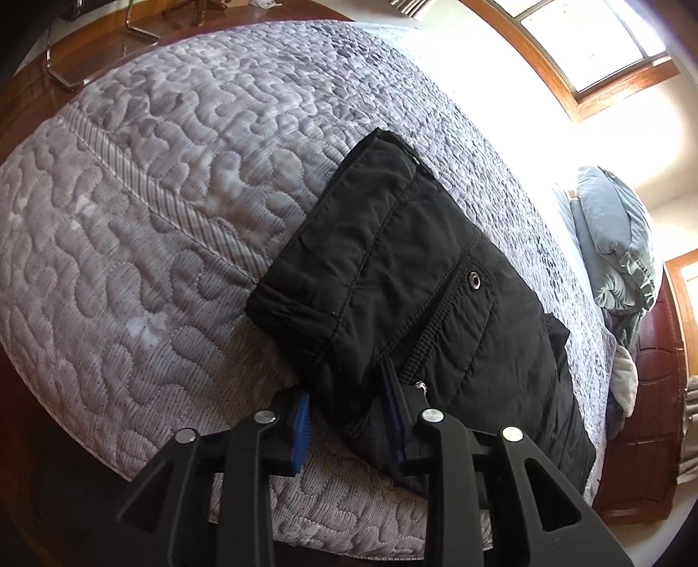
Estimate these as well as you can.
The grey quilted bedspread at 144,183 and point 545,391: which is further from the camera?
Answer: point 545,391
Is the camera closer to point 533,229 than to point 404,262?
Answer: No
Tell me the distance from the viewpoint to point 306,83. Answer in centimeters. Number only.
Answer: 20.3
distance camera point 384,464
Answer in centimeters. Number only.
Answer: 12.0
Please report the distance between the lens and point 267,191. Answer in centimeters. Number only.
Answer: 14.9
